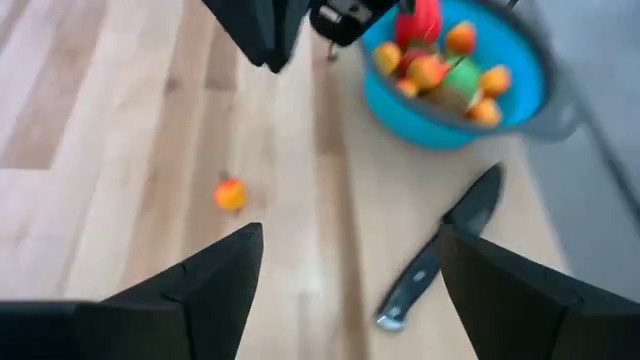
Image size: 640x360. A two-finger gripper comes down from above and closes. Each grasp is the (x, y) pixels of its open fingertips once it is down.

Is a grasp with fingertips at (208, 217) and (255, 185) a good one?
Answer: Yes

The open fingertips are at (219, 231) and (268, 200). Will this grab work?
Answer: No

